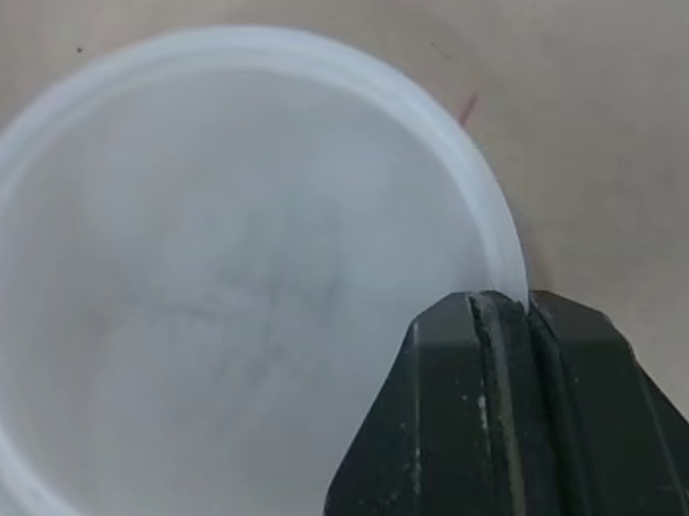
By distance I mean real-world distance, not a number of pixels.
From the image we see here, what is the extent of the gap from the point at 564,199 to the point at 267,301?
0.142ft

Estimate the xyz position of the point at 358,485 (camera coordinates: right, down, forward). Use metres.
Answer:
(0.001, 0.018, 0.063)

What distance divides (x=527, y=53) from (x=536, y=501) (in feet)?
0.196

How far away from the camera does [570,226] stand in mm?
97

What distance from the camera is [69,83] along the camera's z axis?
0.320 feet

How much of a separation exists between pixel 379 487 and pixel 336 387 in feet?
0.157

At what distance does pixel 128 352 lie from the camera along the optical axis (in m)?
0.110

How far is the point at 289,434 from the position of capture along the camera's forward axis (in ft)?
0.356

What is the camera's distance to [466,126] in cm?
9.8

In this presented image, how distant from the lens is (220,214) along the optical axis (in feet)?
0.359

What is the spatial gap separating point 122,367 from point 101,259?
0.015 metres

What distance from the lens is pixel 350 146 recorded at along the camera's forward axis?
0.343 feet

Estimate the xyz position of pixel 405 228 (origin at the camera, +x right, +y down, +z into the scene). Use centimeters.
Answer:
(0.8, -0.4, 10.5)

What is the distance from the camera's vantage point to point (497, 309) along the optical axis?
0.301 feet

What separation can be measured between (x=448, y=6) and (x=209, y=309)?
53mm

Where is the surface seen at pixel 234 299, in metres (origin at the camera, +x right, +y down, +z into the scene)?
(-0.015, 0.006, 0.110)

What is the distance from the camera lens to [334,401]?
0.359ft

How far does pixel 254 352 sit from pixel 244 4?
4.7cm
